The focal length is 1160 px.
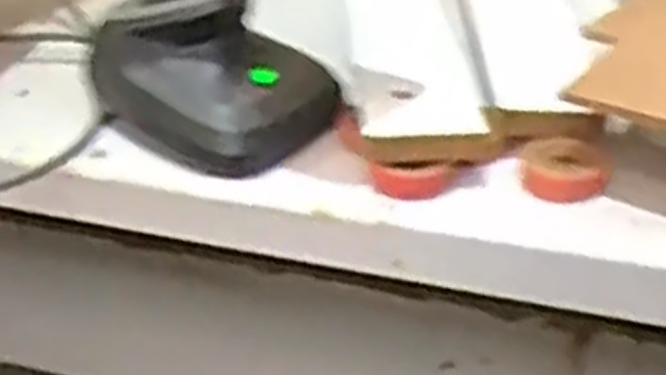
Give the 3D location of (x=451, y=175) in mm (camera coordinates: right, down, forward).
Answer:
(51, -5, 504)

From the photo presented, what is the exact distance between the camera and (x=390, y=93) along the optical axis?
521mm

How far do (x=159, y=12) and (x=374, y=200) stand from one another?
0.132 m

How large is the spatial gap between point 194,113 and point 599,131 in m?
0.183

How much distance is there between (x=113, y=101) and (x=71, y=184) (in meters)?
0.058

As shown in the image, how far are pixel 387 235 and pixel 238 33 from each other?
0.122 meters

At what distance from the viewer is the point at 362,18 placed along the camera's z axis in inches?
23.93

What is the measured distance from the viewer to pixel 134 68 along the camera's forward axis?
53.6 cm

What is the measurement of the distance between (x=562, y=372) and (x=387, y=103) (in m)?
0.364

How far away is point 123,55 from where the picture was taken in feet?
1.797

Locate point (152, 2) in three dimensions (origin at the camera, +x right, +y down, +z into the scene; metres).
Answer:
(-0.083, -0.085, 0.531)

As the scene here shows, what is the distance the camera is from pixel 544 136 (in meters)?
0.513

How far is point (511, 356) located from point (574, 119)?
343 mm

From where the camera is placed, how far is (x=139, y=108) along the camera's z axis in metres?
0.555

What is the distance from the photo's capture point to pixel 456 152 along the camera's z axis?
0.501 m

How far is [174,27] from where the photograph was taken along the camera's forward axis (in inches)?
20.90

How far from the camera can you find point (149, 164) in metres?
0.550

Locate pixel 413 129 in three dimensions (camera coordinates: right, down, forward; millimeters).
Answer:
(35, -25, 498)
